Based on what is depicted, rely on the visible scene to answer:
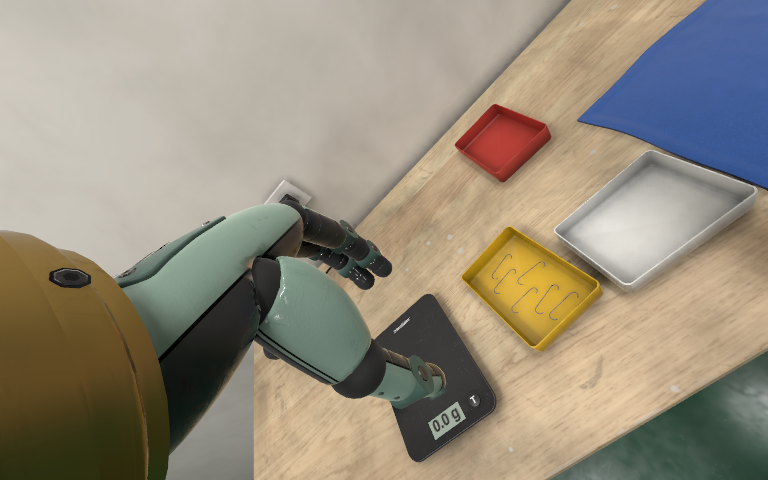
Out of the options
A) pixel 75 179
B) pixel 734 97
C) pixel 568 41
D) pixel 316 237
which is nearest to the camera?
pixel 316 237

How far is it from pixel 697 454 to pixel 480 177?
0.98 metres

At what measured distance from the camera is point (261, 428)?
73.8 centimetres

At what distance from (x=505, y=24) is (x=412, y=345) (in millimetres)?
729

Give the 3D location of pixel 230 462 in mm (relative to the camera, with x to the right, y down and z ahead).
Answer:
(-781, 1132, 1487)

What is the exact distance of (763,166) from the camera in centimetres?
33.6

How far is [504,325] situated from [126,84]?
76.0 centimetres

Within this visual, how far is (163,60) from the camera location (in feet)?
1.68

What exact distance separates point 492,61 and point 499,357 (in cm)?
66.8

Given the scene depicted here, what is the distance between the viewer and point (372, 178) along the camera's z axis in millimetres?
786

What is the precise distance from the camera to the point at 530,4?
0.66 m

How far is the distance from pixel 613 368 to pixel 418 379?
374 millimetres

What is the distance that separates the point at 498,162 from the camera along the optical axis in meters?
0.60

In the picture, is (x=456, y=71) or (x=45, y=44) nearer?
(x=45, y=44)

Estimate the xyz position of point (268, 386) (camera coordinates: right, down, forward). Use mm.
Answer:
(-315, 399, 796)

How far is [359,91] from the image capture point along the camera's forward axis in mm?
646

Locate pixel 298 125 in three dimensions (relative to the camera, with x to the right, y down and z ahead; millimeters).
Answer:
(-189, -253, 646)

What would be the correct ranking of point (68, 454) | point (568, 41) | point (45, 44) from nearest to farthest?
point (68, 454) → point (45, 44) → point (568, 41)

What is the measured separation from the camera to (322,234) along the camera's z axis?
13.2 cm

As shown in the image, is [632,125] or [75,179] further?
[75,179]

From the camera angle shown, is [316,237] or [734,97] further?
[734,97]

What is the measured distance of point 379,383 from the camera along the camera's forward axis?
0.09 meters

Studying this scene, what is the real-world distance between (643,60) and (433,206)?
0.43m
